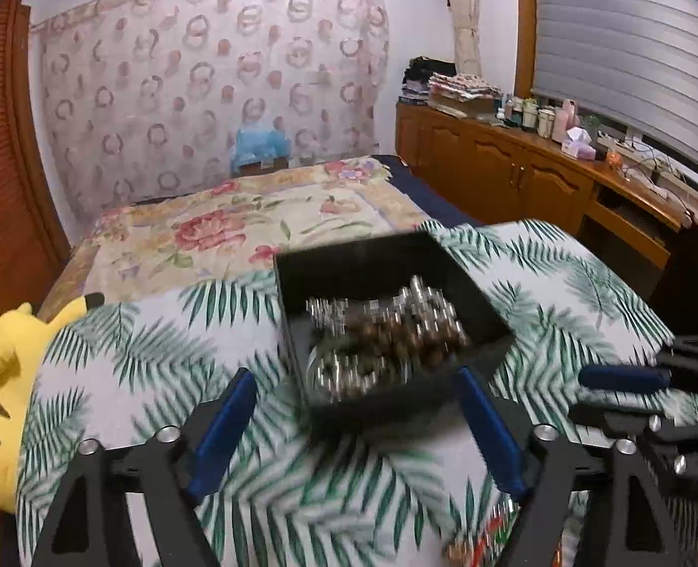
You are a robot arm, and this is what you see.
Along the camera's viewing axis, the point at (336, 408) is 14.3 cm out.
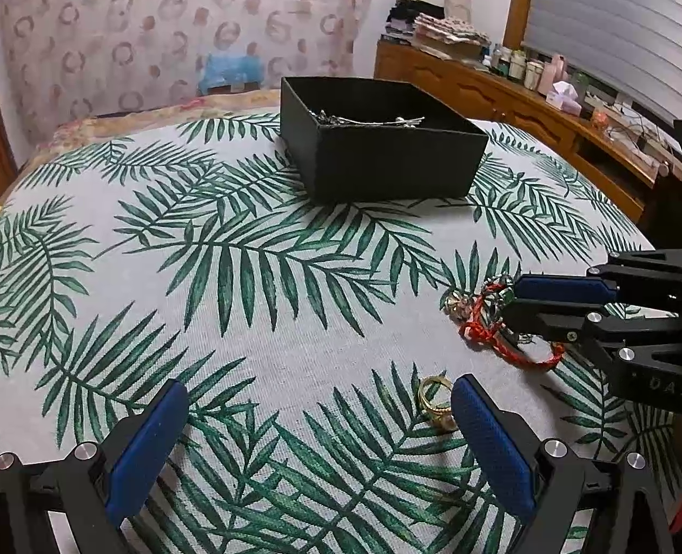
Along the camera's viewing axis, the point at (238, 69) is 162.8 cm out.
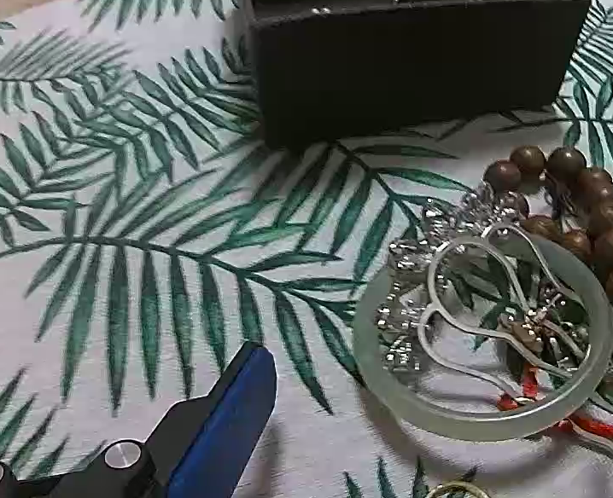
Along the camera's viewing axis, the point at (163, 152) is 20.1 cm out.
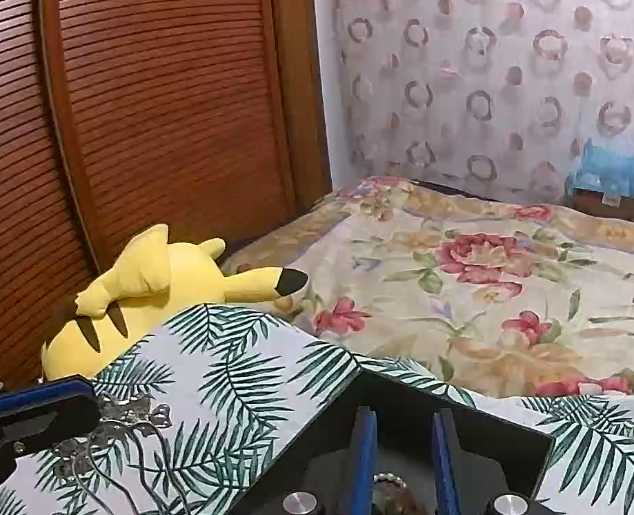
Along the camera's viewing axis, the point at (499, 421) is 19.9 cm out.
